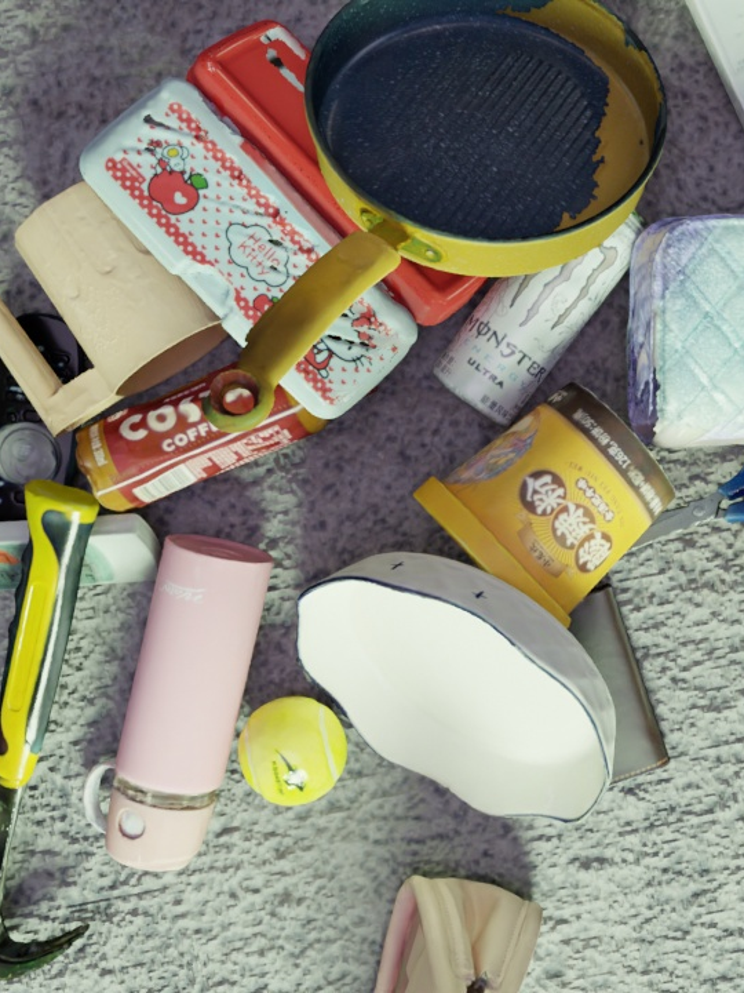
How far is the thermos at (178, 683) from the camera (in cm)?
77.0
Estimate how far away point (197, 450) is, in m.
0.725
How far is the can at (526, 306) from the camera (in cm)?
74.9
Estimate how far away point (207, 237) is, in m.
0.687
